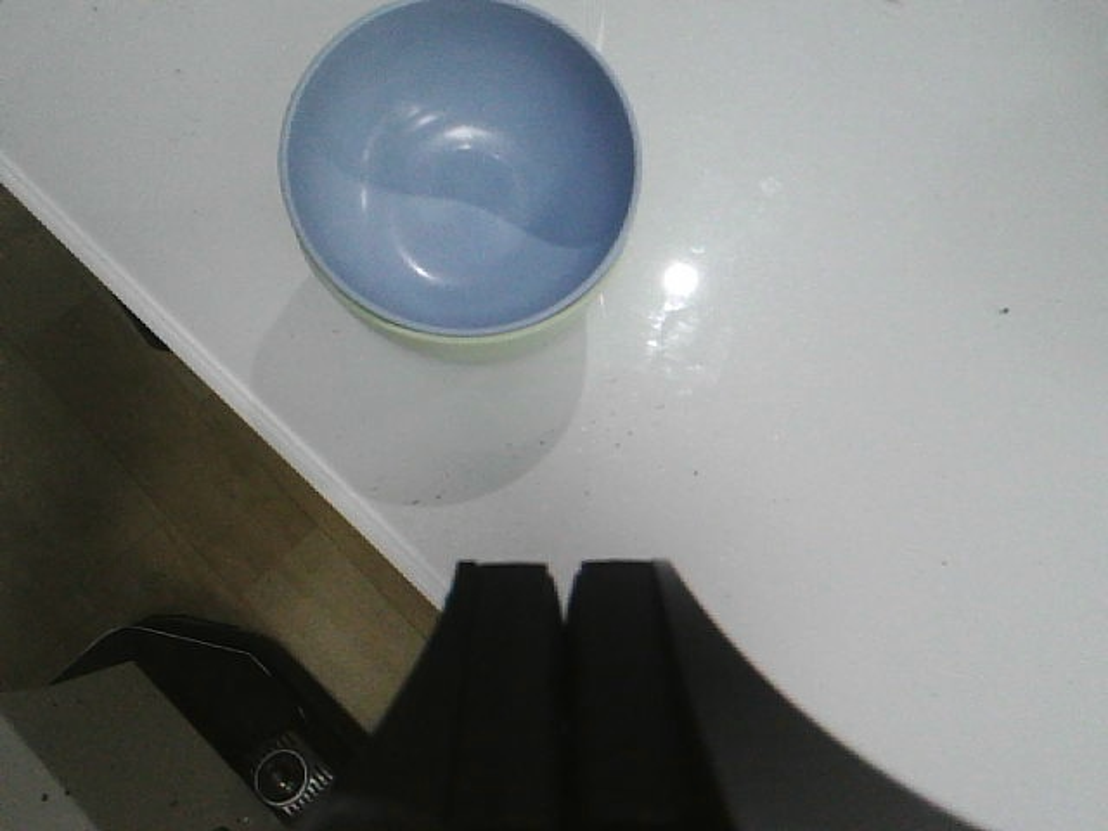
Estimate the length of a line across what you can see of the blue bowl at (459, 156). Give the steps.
Real span ≈ 13.2 cm
Edges: (281, 167), (636, 167)
Apparent span = 636 - 281 = 355 px
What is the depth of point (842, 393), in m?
0.372
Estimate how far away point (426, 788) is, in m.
0.074
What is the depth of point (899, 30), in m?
0.459
